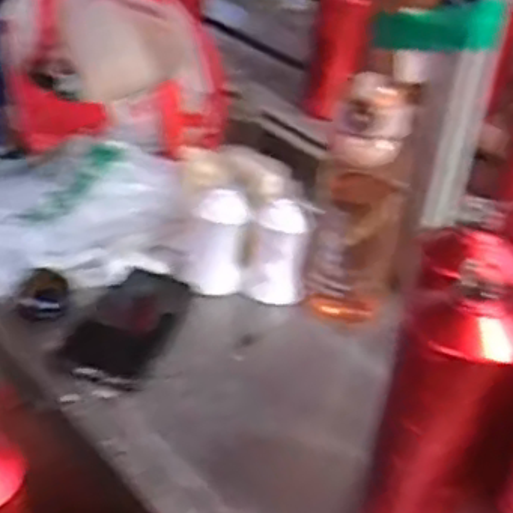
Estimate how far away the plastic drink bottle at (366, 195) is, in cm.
79.7
